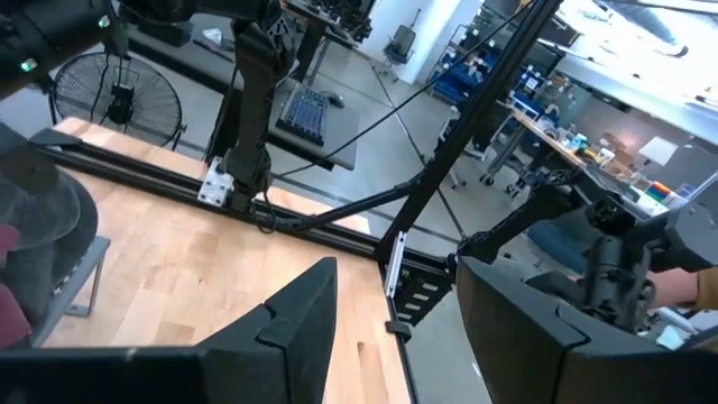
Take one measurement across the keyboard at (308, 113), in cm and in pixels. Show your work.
True size ≈ 15.3 cm
Edge pixels: (285, 103), (326, 121)
Apparent size = √((326 - 285)² + (121 - 103)²) = 45 px
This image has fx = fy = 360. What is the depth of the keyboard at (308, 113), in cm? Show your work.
Distance from the camera = focal length × true size / apparent size = 360 × 15.3 / 45 = 122.4 cm
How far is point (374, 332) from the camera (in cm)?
71.3
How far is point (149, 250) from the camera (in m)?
0.62
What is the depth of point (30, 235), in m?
0.31
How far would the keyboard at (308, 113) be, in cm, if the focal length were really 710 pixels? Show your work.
Distance from the camera = focal length × true size / apparent size = 710 × 15.3 / 45 = 241.4 cm
